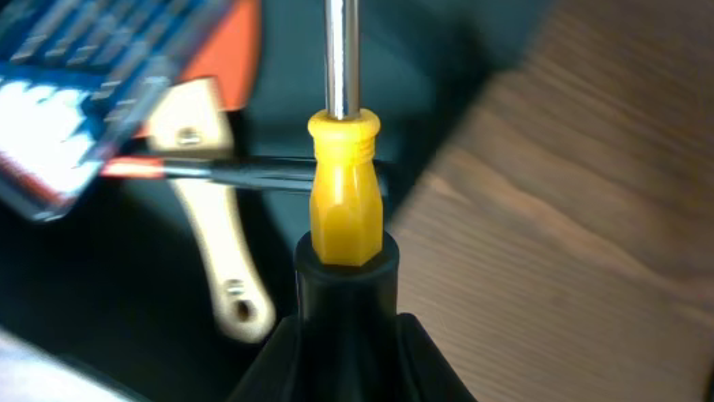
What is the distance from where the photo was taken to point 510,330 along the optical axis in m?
0.264

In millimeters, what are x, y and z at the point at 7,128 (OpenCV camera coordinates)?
(-159, -33, 194)

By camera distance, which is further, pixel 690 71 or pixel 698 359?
pixel 698 359

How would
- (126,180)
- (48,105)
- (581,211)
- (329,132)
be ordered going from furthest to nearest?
(581,211), (126,180), (48,105), (329,132)

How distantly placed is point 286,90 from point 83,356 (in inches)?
5.87

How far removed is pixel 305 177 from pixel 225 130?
4.8 cm

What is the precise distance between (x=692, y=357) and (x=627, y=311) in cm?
5.5

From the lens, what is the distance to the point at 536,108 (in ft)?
0.786

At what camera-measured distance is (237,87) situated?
0.209 m

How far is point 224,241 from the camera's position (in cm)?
21.6

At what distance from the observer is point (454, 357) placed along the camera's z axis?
0.264m

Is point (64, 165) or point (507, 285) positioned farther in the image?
point (507, 285)

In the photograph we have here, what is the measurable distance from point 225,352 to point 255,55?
15.5 cm

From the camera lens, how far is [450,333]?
261 millimetres

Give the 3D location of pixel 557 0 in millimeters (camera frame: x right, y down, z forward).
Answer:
(105, -105, 229)

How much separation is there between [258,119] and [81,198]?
0.092 meters

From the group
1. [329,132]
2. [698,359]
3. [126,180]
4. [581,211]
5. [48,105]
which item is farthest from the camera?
[698,359]

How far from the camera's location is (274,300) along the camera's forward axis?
236 millimetres

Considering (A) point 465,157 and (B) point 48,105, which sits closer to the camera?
(B) point 48,105

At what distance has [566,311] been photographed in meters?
0.264

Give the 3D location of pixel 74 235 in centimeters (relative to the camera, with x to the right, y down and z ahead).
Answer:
(-14.9, 1.8, 22.7)

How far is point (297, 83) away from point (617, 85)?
17.3 cm

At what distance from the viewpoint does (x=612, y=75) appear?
0.239 metres
